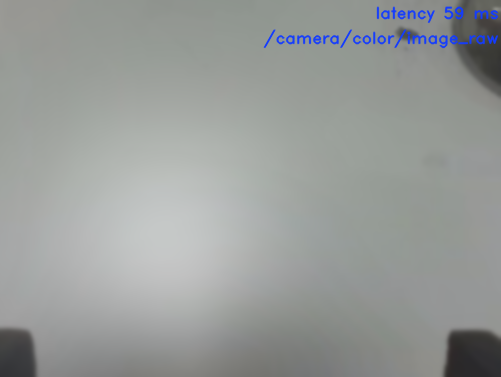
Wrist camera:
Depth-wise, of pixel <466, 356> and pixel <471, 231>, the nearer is pixel <466, 356>.
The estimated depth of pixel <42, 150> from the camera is 35.9 cm.
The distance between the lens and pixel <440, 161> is 37.5 cm.
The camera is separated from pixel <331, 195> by 36.2 cm.
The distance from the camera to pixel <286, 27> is 40.7 cm.
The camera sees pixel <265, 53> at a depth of 39.8 cm.
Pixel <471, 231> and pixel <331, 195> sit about 7.0 cm from each other.
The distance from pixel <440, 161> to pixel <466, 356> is 27.7 cm.
